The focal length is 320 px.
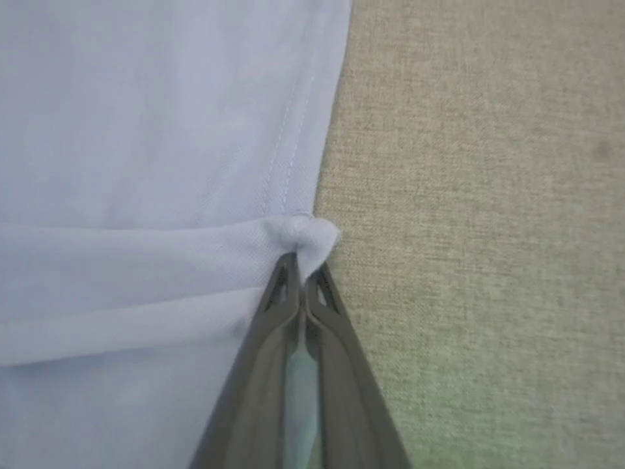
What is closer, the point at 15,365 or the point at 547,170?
the point at 15,365

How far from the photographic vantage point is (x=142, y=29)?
128mm

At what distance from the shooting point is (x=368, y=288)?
0.327 feet

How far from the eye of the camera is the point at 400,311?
0.098 m

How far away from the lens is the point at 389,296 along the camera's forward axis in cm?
9.9

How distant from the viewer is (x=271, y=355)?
2.68 inches

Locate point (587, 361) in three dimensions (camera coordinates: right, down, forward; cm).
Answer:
(7.9, 3.6, 9.5)

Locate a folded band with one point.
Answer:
(68, 260)

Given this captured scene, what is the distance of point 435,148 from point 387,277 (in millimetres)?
49

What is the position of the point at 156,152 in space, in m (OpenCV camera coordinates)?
(-0.056, -0.029, 0.111)

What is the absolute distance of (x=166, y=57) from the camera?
4.85 inches

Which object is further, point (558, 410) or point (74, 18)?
point (74, 18)

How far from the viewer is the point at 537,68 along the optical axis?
0.413 ft

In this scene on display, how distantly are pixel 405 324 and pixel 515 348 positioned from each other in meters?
0.031

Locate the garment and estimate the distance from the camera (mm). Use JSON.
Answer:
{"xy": [86, 117], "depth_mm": 115}

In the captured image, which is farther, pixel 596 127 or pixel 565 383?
pixel 596 127

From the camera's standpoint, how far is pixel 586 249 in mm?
104

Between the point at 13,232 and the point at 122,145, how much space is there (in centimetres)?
4.7
